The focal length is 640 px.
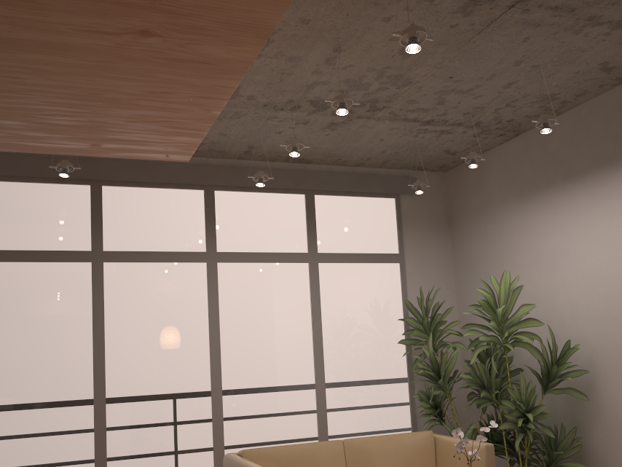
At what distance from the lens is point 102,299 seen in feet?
18.1

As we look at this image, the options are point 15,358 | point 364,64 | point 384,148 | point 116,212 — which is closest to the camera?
point 364,64

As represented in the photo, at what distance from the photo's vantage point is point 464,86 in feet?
16.0

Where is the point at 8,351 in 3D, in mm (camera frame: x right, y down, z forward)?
(-2487, 967, 5156)

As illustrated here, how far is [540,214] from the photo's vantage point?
5.75 m

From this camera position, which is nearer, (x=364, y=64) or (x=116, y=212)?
(x=364, y=64)

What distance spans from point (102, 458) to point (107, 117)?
3421mm

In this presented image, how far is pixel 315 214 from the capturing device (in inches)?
254

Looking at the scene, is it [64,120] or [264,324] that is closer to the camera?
[64,120]

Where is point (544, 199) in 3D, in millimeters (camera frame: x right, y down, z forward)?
(2037, -293, 5715)

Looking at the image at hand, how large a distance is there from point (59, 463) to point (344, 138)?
3.69 meters

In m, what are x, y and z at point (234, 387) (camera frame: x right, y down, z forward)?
(-0.70, 1.41, 5.79)

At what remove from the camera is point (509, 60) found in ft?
14.7

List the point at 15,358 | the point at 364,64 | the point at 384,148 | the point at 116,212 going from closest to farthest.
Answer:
the point at 364,64 < the point at 15,358 < the point at 116,212 < the point at 384,148

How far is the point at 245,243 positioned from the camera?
610cm

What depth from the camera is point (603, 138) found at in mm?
5148

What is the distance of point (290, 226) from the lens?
20.7 ft

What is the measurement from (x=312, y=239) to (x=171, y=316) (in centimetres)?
158

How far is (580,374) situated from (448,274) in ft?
6.76

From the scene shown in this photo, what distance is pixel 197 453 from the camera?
219 inches

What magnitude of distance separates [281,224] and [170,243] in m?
1.11

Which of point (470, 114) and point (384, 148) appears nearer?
point (470, 114)

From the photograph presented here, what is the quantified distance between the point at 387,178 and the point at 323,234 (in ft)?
3.12
